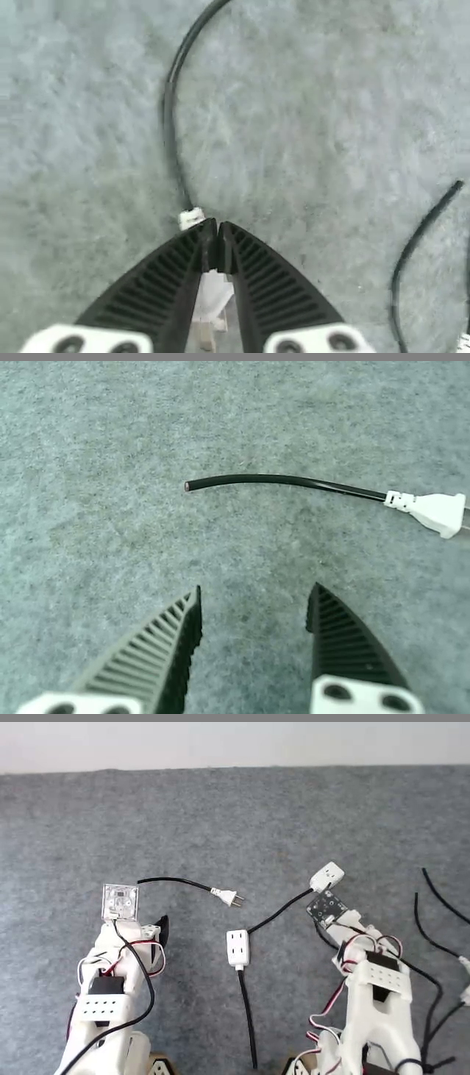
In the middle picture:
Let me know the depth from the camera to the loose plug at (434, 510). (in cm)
18.1
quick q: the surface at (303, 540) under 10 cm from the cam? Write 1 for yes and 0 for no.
0
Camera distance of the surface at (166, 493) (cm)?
20.8
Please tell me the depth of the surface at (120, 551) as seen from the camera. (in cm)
19.1
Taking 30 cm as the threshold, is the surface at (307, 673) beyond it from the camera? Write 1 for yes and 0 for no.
0
